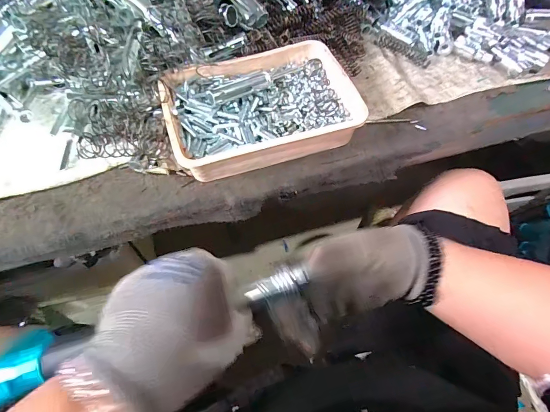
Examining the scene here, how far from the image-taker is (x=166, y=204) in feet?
1.105

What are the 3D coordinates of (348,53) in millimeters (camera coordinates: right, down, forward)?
(96, -199, 439)

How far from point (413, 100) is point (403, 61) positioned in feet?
0.295

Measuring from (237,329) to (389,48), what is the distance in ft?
1.378

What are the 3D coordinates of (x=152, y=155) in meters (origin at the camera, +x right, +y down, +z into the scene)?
(-0.129, -0.053, 0.353)

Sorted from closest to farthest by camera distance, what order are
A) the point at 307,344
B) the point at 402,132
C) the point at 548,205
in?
the point at 307,344, the point at 402,132, the point at 548,205

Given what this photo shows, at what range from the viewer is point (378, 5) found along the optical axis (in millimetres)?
504

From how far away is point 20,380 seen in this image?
25.0cm

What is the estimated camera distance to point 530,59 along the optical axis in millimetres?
432

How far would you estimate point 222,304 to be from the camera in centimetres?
22.6

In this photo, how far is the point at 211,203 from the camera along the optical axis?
345 millimetres

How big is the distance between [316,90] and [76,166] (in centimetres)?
27.7

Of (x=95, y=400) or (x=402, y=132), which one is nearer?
(x=95, y=400)

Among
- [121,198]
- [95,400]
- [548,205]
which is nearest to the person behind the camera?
[95,400]

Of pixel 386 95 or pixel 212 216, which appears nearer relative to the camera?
pixel 212 216

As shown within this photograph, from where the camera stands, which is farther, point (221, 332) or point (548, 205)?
point (548, 205)

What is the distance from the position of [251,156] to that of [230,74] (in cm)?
11.7

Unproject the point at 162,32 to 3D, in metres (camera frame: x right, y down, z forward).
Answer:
(-0.125, -0.193, 0.374)

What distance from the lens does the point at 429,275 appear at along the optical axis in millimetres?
281

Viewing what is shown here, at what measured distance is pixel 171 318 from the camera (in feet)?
0.667

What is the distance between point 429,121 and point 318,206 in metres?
0.627

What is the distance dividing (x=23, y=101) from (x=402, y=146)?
45.1cm

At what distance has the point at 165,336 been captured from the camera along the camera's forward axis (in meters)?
0.198
